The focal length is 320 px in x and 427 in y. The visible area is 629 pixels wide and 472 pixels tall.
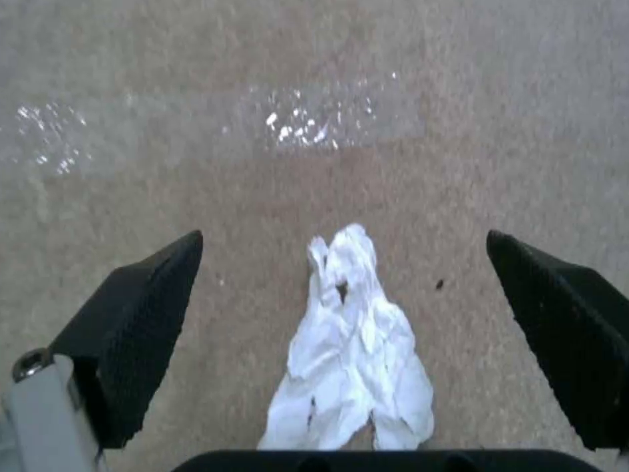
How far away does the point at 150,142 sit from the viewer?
0.22 meters

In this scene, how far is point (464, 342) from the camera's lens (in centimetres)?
17.8

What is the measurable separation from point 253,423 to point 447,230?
0.459 feet

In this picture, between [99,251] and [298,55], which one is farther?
[298,55]

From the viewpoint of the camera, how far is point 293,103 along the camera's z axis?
229mm

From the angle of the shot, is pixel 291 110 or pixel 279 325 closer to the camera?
pixel 279 325

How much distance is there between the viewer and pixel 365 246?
180 millimetres

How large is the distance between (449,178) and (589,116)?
118mm

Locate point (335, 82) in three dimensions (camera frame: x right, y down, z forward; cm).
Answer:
(1.6, -8.5, 23.6)

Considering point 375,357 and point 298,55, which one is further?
point 298,55

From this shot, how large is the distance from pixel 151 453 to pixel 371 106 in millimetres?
205

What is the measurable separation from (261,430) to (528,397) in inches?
5.49

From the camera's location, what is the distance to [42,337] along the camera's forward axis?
0.18 metres

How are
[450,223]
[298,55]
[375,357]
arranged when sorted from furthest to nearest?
[298,55]
[450,223]
[375,357]

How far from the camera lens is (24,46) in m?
0.25

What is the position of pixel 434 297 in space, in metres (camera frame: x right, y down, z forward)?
(0.070, 0.027, 0.186)

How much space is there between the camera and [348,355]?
163mm

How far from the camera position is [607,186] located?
0.21 meters

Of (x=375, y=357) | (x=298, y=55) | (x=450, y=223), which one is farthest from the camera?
(x=298, y=55)

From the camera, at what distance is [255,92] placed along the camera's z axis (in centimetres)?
23.1

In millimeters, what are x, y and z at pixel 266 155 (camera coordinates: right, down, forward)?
(-31, -40, 214)

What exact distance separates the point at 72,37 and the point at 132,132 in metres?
0.10

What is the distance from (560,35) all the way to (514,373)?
21.6 centimetres
